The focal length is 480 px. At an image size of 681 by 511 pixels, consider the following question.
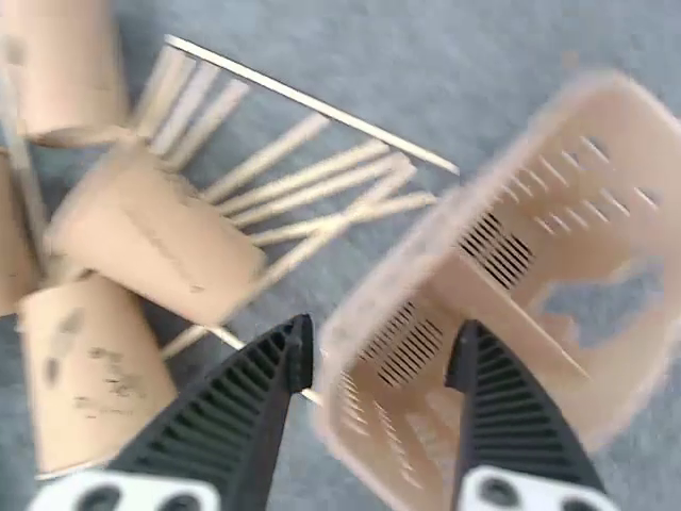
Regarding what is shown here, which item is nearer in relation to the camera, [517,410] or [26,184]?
[517,410]

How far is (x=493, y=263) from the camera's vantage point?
0.29 m

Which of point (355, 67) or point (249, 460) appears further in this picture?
point (355, 67)

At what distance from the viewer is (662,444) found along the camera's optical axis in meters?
0.31

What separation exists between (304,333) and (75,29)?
240 mm

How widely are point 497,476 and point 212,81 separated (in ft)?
0.98

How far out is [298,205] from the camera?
307mm

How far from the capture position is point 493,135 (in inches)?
12.54

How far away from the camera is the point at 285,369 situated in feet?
0.38

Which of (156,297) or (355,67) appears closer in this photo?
(156,297)

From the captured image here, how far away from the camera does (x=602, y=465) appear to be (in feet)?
0.99

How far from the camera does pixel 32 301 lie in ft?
0.81

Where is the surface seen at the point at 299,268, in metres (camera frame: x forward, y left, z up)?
(0.303, 0.032, -0.008)

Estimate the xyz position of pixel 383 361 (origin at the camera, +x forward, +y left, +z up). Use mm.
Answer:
(294, -20, -64)

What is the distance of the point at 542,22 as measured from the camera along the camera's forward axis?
328 millimetres

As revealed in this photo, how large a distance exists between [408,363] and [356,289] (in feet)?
0.18

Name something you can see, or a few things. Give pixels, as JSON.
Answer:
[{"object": "translucent basket", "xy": [552, 192]}]

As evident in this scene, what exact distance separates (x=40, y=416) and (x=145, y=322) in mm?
67
